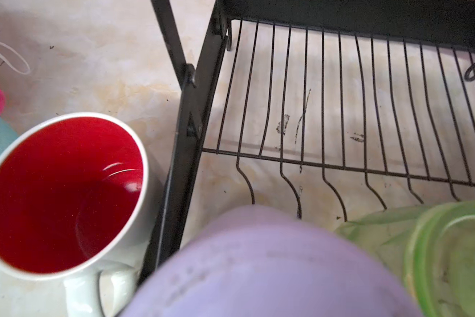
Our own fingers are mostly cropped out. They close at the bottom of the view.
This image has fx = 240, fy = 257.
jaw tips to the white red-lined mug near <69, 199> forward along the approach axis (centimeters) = 7.5
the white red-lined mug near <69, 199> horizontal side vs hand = left
